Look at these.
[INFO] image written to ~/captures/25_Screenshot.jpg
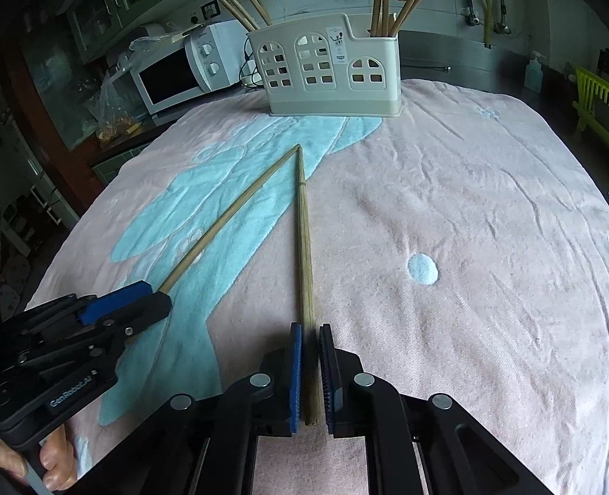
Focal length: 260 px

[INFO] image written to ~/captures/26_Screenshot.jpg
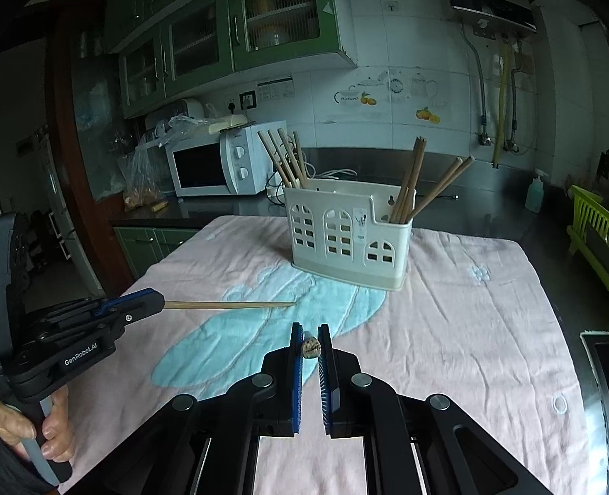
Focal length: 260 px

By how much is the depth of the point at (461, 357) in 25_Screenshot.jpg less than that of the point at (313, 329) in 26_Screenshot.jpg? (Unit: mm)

214

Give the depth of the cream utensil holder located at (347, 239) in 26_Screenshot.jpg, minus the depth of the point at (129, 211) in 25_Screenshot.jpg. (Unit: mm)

94

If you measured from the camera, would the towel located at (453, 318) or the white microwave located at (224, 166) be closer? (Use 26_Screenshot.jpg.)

towel

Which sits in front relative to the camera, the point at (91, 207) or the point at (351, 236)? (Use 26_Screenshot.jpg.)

point at (351, 236)

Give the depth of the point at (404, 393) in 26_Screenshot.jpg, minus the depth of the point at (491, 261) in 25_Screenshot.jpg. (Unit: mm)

90

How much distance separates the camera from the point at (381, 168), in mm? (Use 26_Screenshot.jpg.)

997

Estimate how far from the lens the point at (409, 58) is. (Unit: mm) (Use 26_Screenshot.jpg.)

737

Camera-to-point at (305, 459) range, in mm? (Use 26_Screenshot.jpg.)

172

